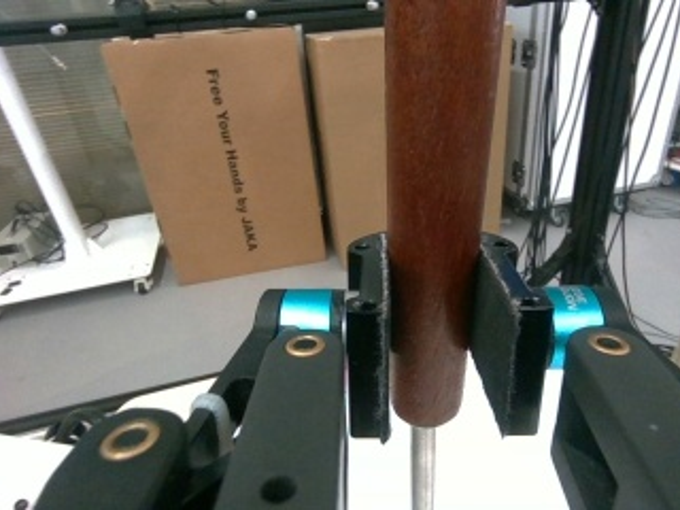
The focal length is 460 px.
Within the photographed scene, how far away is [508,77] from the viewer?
5.915ft

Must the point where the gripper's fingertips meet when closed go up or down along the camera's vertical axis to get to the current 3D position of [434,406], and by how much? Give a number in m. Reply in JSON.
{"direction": "down", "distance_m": 0.032}

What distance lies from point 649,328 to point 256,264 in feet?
4.86

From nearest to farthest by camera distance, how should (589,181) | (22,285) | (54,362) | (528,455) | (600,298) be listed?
(600,298) → (528,455) → (589,181) → (54,362) → (22,285)

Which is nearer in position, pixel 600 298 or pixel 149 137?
pixel 600 298

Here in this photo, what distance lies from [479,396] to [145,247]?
76.42 inches

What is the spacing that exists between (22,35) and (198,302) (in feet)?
3.68

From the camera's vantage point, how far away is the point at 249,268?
1967 mm

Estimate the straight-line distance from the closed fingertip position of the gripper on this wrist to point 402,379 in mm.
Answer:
25

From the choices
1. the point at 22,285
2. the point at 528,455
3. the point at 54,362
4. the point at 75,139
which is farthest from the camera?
the point at 75,139

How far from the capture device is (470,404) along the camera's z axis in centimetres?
45.8

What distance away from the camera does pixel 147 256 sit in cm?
205.2

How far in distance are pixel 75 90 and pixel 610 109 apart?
2291 mm

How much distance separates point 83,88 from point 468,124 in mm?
2631

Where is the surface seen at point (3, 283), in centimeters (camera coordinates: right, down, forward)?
(-135.6, 11.6, 198.5)

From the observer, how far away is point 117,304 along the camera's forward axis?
6.222 feet

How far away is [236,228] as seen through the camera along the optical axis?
6.165 ft

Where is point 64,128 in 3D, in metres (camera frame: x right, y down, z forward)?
(-1.324, -0.612, 2.344)

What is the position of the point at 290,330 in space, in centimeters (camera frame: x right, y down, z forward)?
(-0.8, 1.2, 7.5)

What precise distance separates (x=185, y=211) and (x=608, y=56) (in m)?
1.48

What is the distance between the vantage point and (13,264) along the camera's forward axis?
2.08 m

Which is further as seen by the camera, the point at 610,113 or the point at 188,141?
the point at 188,141

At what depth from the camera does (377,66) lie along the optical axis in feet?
5.24

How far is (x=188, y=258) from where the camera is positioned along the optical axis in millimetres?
1902

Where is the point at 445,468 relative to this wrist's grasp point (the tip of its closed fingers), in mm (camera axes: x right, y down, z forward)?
(75, 183, 290)

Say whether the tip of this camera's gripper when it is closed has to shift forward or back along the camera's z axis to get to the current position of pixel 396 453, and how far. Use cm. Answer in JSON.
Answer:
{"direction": "forward", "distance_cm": 31.0}
